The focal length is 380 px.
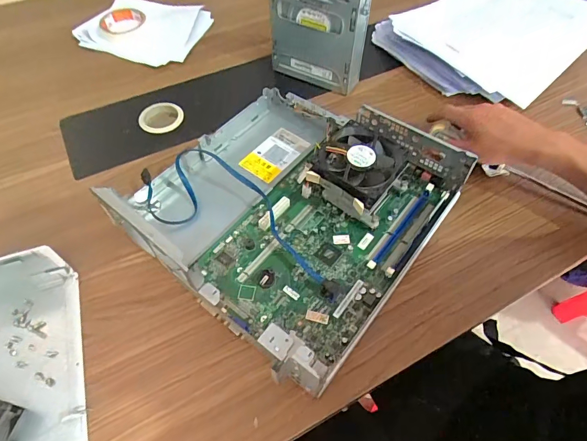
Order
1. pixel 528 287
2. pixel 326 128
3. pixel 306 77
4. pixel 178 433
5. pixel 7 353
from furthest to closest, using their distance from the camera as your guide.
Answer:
pixel 306 77 → pixel 326 128 → pixel 528 287 → pixel 7 353 → pixel 178 433

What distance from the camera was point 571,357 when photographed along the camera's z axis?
113.5 centimetres

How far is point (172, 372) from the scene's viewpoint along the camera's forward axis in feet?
1.290

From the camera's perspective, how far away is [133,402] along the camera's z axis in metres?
0.377

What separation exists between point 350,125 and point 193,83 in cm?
31.7

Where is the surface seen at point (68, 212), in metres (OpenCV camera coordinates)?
(-0.302, -0.010, 0.509)

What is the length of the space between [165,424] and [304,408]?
0.136 meters

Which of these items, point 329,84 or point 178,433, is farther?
point 329,84

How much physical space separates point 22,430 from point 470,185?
594 mm

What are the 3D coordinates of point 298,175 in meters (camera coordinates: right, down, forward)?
(0.007, -0.064, 0.532)

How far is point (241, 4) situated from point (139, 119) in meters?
0.456

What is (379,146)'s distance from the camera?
0.487 m

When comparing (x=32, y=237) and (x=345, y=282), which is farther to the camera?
(x=32, y=237)

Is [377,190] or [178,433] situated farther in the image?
[377,190]

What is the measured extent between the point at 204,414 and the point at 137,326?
123 mm

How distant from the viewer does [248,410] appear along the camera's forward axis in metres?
0.373

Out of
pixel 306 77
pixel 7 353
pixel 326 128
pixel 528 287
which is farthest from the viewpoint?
pixel 306 77

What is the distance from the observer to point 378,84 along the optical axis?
68.8 centimetres

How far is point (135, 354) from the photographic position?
1.322 ft

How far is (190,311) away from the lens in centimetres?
43.0

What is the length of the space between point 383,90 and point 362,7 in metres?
0.149

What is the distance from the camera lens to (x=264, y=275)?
1.458 ft

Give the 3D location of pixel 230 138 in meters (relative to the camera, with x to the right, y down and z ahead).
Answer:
(-0.095, -0.125, 0.579)
